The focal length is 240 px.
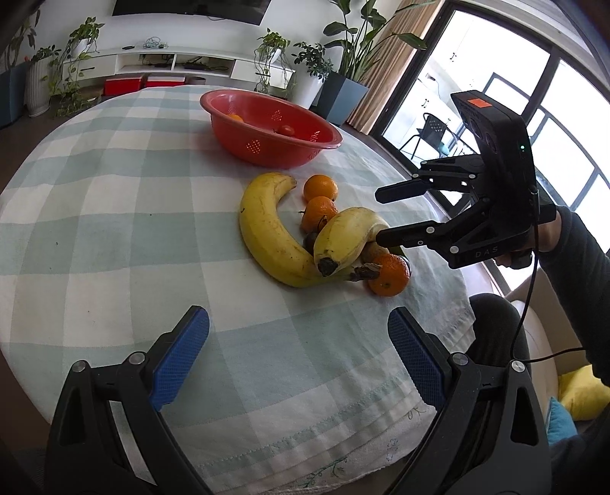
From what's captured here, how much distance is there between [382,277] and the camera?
0.629 feet

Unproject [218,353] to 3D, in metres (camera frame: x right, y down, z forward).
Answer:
(-0.047, 0.065, 0.125)

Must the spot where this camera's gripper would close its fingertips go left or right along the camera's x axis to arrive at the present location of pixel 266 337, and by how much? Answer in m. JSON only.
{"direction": "left", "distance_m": 0.020}

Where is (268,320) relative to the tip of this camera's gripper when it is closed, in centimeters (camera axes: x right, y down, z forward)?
(-1.9, 1.8, 2.3)

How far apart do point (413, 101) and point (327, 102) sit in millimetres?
1243

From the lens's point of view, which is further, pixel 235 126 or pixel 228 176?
pixel 228 176

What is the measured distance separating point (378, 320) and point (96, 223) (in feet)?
0.824

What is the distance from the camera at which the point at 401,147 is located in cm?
255.0

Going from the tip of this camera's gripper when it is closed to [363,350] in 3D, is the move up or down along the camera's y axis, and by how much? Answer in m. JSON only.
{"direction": "down", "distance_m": 0.046}

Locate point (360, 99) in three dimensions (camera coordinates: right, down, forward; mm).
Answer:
(647, -1487, 2044)

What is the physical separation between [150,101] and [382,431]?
0.541 m

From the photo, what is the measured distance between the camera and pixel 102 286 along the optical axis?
0.378ft

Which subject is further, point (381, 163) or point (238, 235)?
point (381, 163)

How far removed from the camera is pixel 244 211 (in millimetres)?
185

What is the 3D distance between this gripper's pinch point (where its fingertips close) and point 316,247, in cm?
3.8

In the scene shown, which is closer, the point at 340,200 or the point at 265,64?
the point at 340,200

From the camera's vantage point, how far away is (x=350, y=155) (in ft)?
1.408

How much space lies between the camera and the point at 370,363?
6.02 inches

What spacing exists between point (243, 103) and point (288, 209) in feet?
0.711

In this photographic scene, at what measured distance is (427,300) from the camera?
227mm

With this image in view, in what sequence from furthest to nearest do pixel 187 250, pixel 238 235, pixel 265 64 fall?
pixel 265 64 → pixel 238 235 → pixel 187 250

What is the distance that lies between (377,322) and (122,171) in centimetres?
28.3

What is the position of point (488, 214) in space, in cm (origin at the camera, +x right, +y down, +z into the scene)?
(16.1, -2.5, 15.0)

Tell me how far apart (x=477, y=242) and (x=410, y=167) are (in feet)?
8.280

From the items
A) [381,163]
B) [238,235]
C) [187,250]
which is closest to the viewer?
[187,250]

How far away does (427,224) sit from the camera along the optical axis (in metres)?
0.170

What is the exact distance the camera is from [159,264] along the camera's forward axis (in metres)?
0.146
